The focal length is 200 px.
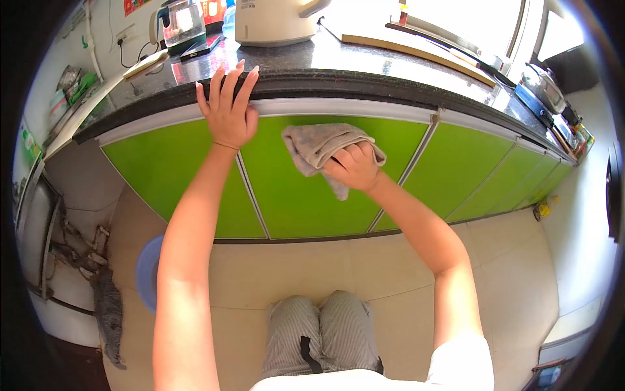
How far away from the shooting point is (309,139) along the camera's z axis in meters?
0.291

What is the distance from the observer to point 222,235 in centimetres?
107.1

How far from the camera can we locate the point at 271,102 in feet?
1.024

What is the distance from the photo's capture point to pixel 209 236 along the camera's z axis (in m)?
0.244

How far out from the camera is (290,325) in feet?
1.780

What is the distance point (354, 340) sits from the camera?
1.690 ft

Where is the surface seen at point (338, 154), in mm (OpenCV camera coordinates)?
(30, -57, 283)

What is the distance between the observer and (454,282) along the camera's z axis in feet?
0.759

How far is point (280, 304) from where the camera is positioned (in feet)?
2.063

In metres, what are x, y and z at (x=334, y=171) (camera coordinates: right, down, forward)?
(0.025, -0.033, 0.299)

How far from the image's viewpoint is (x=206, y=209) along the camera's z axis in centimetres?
24.5
